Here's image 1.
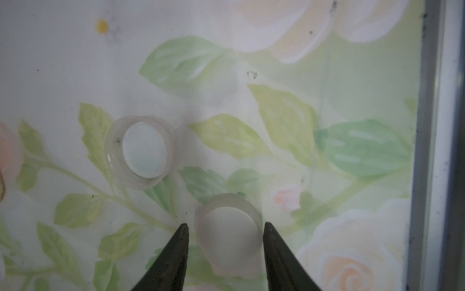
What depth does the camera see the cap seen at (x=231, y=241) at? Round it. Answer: Maybe 0.09m.
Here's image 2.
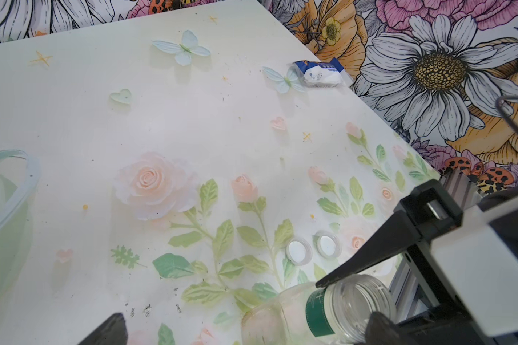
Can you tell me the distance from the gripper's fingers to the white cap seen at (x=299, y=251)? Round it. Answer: Around 0.31m, I'd say.
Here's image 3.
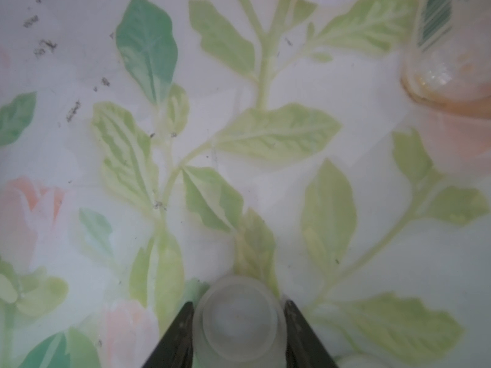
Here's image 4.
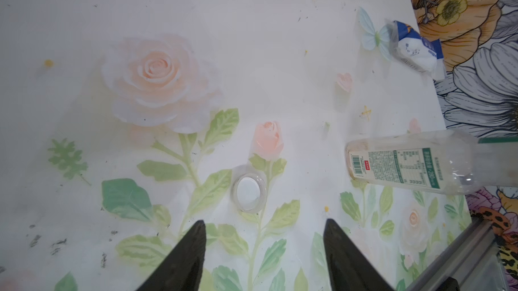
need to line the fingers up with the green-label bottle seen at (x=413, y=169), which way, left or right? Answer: Right, judging by the image.
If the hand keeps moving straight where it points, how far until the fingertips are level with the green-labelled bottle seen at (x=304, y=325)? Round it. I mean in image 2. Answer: About 0.06m.
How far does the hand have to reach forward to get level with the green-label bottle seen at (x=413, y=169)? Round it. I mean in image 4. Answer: Approx. 0.11m.
